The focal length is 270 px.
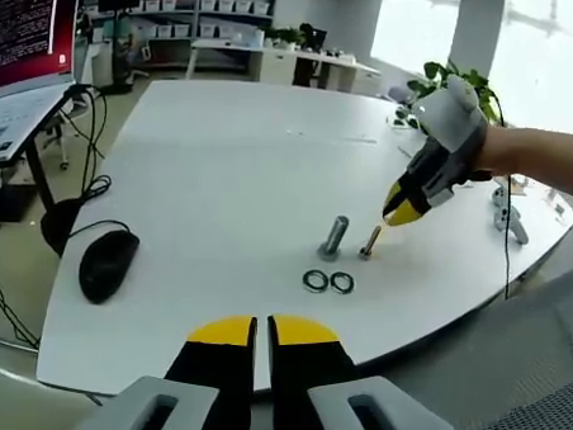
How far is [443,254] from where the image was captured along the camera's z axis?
0.44 meters

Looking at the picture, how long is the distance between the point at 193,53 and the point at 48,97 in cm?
303.1

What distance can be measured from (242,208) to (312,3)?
5626mm

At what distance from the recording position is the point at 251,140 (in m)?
0.64

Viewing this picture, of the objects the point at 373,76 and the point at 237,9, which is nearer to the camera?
the point at 373,76

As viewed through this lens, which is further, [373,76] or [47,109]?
[373,76]

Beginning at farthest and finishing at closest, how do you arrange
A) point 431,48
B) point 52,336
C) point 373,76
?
point 373,76
point 431,48
point 52,336

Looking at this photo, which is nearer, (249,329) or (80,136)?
(249,329)

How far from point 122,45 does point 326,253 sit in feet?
14.08

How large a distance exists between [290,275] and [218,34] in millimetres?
5346

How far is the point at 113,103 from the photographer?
2.83 meters

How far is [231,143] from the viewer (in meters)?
0.60

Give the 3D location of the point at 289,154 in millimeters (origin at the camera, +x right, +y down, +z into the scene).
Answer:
(9, -141, 614)

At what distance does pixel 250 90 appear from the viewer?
1.00 metres

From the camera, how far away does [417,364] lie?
0.28 metres

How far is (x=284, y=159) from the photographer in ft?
1.93

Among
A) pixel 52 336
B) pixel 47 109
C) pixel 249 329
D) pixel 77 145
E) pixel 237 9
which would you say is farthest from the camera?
pixel 237 9

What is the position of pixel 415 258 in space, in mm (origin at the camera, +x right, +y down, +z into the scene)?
(220, 75, 418)

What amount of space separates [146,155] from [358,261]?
46.5 cm

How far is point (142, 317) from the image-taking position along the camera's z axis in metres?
0.26

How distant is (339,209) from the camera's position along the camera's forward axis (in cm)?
48.1

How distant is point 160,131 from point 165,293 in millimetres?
470

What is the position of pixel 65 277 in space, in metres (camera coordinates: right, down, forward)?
(-0.286, 0.089, 0.257)
